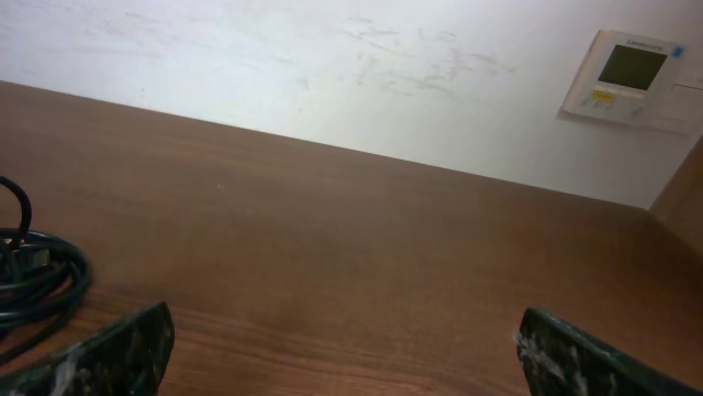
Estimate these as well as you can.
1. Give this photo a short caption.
Gripper over a nearly bare wooden surface
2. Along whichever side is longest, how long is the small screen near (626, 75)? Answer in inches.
approximately 3.2 inches
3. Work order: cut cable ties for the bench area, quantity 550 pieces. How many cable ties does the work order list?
The work order lists 550 pieces.
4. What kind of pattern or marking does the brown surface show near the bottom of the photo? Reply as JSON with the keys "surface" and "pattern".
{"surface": "brown surface", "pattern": "streaky wood grain"}
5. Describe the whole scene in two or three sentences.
A brown wooden surface fills most of the view, with a scuffed white wall behind it. A coil of dark cable lies at the left, and a pale control panel with a small display is mounted on the wall at the upper right. Two dark gripper fingers reach in from the bottom corners.
